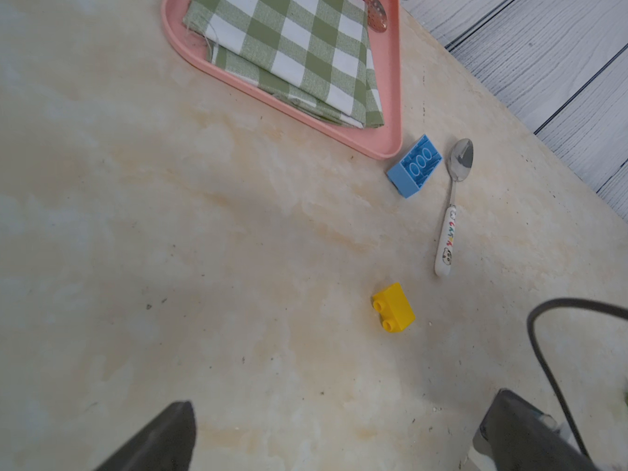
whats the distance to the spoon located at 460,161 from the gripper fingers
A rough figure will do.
338 millimetres.

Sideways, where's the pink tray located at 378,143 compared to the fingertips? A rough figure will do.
Right: 44 millimetres.

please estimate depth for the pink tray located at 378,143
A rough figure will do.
314 millimetres.

